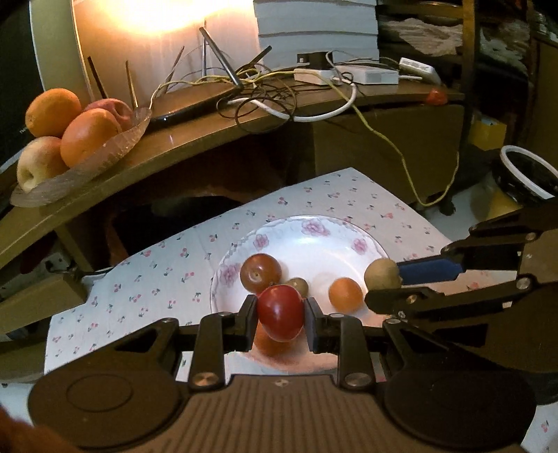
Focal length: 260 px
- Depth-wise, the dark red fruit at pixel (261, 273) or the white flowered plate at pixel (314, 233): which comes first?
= dark red fruit
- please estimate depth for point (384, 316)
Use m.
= 0.208
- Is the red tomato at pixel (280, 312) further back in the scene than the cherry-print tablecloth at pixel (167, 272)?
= no
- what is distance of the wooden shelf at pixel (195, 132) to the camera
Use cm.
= 31.1
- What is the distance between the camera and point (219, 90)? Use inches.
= 15.6
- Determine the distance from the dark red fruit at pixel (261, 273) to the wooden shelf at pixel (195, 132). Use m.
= 0.209
